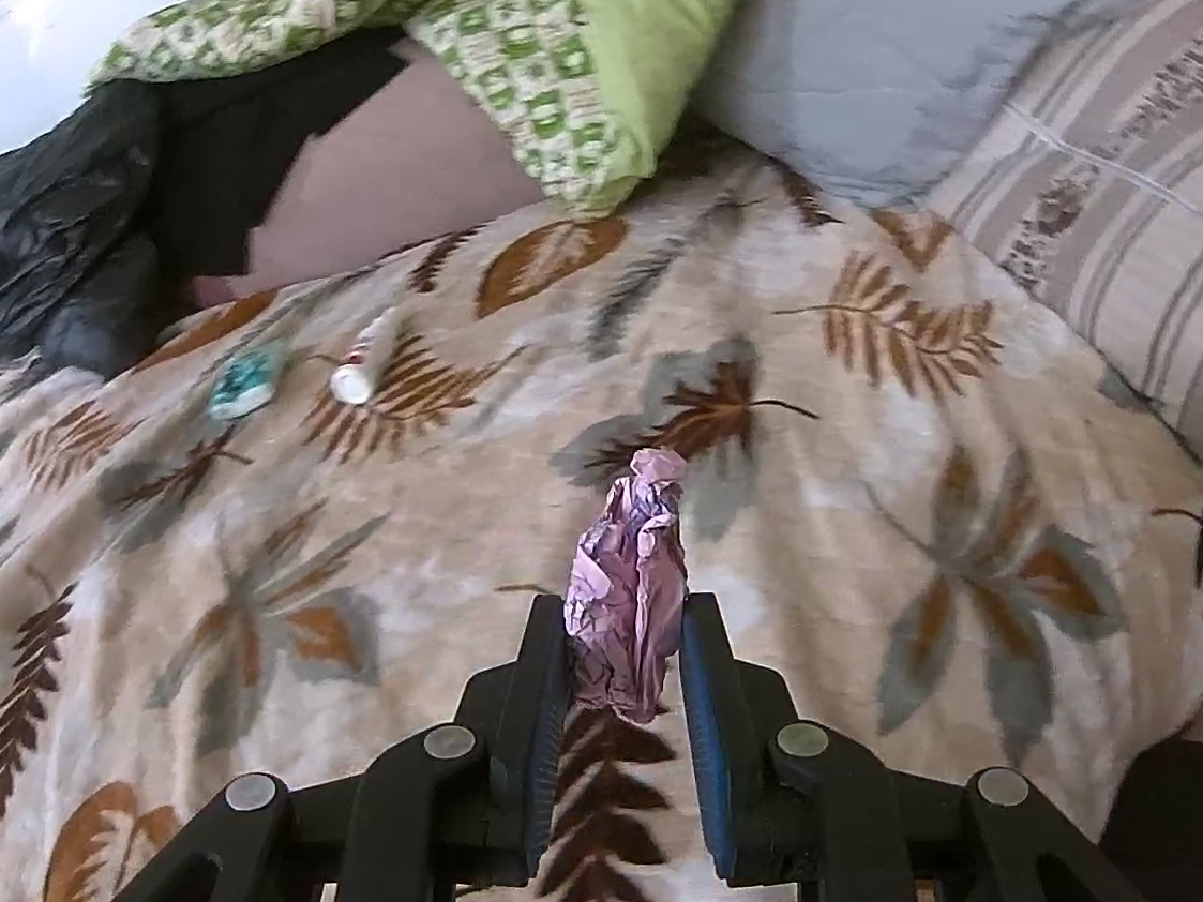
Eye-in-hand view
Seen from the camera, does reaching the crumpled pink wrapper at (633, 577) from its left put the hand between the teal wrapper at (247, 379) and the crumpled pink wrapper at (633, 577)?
Yes.
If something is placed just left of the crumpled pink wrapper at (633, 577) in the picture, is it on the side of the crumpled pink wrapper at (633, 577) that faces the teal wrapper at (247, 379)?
Yes.
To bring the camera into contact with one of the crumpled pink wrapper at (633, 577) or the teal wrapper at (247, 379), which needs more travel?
The teal wrapper.
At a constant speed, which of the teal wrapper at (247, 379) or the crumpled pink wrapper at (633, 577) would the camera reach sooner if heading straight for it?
The crumpled pink wrapper.
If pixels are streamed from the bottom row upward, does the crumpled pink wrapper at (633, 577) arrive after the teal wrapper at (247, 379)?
No.
